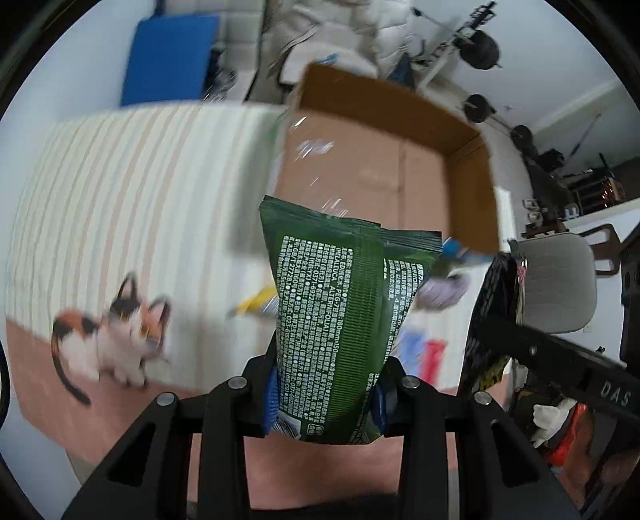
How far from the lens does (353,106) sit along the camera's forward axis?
1.123 feet

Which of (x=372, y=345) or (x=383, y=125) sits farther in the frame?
(x=383, y=125)

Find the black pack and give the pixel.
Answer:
(497,288)

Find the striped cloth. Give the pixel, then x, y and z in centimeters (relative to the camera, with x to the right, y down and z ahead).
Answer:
(139, 180), at (-27.6, -13.7, 27.8)

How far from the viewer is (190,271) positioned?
11.30 inches

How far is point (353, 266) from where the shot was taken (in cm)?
8.5

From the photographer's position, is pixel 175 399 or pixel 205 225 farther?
pixel 205 225

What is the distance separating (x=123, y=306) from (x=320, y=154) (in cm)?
36.5

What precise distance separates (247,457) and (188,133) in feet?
1.655

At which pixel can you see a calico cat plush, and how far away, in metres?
(115, 340), 0.244 metres

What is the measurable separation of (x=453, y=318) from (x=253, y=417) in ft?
1.326

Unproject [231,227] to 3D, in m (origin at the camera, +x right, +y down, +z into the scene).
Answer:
(-0.121, -0.057, 0.308)

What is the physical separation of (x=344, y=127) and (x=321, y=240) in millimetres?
362

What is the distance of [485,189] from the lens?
33.5cm

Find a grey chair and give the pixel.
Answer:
[559,283]

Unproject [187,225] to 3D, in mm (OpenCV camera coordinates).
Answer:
(-182, -61, 293)

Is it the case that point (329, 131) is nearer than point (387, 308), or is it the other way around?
point (387, 308)

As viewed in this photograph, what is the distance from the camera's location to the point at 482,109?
136.7 centimetres

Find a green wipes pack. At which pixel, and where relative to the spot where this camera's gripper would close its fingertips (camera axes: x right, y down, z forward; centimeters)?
(332, 320), offset (0.4, -1.8, -4.8)

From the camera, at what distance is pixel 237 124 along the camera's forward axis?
12.91 inches

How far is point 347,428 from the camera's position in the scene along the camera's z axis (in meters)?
0.085

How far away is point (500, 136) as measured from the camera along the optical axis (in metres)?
1.690

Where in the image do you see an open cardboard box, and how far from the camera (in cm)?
(383,160), 37.5 cm
